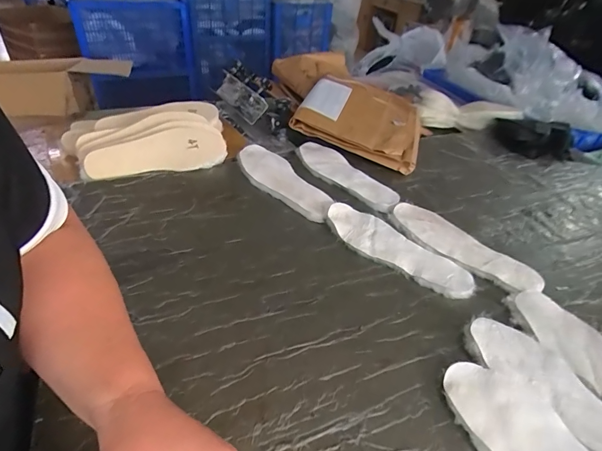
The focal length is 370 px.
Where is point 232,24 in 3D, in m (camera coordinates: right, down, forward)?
(-0.444, -1.306, 2.397)

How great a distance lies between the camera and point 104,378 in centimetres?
25.0

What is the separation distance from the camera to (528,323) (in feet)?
1.653

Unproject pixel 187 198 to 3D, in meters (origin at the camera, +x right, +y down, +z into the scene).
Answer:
(-0.210, -0.049, 0.681)

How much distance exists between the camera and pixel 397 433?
39.6 cm

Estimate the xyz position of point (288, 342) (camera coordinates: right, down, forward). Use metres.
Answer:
(-0.016, 0.149, 0.469)

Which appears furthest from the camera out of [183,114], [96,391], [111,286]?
[183,114]

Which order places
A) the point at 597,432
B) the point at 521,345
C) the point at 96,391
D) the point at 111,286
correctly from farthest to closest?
the point at 521,345
the point at 597,432
the point at 111,286
the point at 96,391

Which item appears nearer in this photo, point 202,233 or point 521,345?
point 521,345

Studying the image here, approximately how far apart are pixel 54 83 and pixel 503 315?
3.862 feet

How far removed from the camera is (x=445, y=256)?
0.605 meters

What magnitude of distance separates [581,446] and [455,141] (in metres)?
0.755

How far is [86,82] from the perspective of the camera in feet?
3.803

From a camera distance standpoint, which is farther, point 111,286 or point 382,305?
point 382,305

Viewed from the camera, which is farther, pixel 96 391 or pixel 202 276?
pixel 202 276

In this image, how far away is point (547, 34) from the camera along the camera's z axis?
121.1 centimetres

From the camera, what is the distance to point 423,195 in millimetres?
761

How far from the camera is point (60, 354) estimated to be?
0.265 m

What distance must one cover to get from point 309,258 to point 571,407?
1.230ft

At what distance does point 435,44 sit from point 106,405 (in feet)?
5.299

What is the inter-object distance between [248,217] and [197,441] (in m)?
0.455

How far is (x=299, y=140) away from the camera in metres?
0.878

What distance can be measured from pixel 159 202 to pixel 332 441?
18.86 inches
